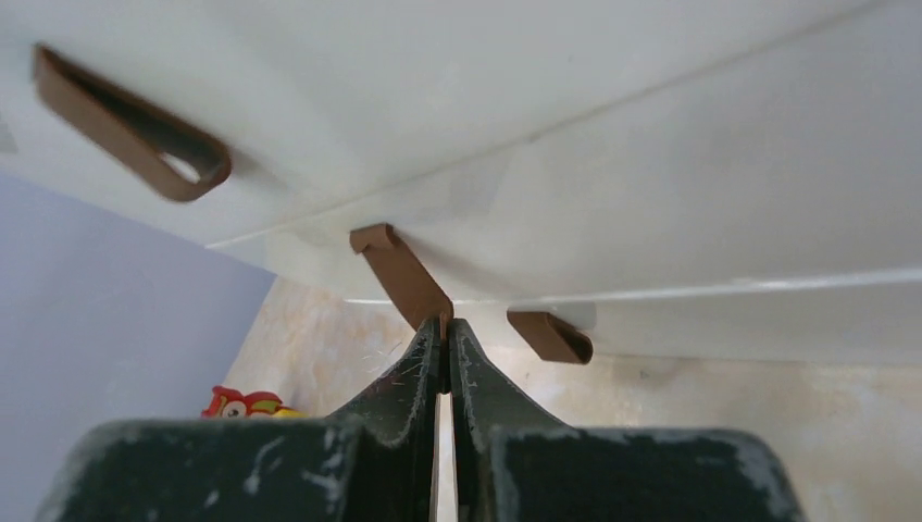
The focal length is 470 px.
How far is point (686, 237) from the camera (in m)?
0.100
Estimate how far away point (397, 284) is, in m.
0.143
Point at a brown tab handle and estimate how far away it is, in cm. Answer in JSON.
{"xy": [142, 135], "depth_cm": 9.8}
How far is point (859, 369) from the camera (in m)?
0.153
